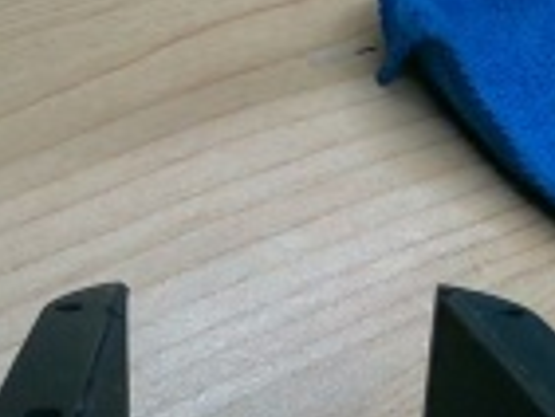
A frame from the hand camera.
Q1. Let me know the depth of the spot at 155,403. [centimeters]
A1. 13.0 centimeters

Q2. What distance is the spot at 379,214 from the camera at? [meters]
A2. 0.165 meters

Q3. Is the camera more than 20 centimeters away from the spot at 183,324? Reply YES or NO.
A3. NO

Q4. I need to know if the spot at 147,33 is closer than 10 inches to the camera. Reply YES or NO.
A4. YES

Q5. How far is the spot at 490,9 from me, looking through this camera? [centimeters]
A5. 19.9 centimeters

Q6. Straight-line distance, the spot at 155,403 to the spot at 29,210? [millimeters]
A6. 42 millimeters

